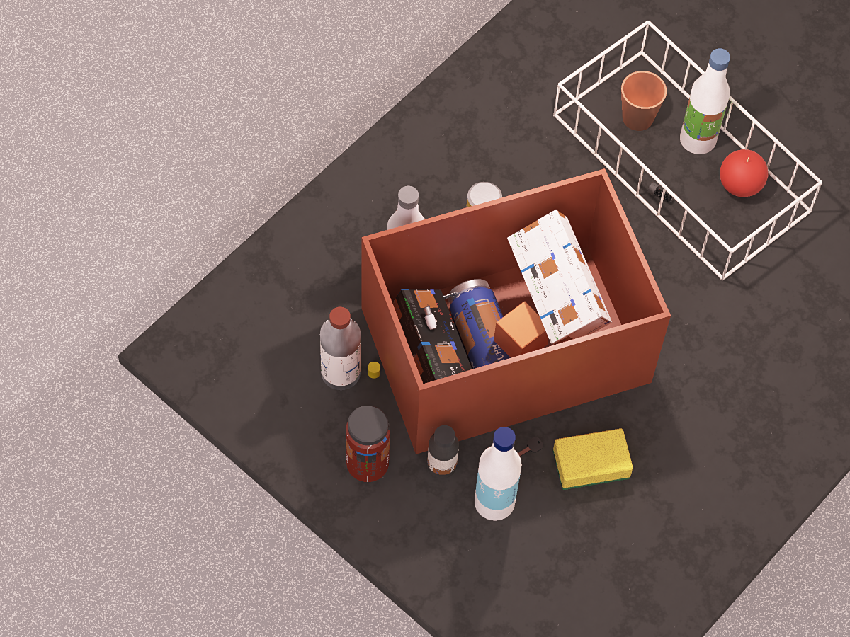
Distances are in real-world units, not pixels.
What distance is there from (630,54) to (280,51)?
1.257m

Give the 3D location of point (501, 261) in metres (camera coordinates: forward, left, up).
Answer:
(3.174, -0.119, 0.088)

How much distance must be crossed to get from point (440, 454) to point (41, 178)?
164.1cm

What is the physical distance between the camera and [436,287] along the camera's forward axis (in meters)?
3.175

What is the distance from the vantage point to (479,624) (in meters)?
2.936

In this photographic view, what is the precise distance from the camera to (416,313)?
3.060 m

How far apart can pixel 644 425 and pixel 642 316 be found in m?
0.172

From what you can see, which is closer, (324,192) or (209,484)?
(324,192)

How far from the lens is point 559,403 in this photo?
3.073m

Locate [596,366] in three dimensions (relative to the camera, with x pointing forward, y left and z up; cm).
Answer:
(299.8, -25.0, -7.0)

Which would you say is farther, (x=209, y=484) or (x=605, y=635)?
(x=209, y=484)

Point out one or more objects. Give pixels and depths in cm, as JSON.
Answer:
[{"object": "jar", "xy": [477, 321], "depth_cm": 308.2}, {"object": "key", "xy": [533, 446], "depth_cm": 306.5}]

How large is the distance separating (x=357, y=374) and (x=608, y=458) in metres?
0.398

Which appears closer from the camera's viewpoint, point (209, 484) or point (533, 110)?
point (533, 110)

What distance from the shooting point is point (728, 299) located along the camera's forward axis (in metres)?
3.196

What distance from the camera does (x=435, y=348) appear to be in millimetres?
3034

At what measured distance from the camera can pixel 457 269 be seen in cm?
314.7

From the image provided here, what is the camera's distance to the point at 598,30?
3.428 metres
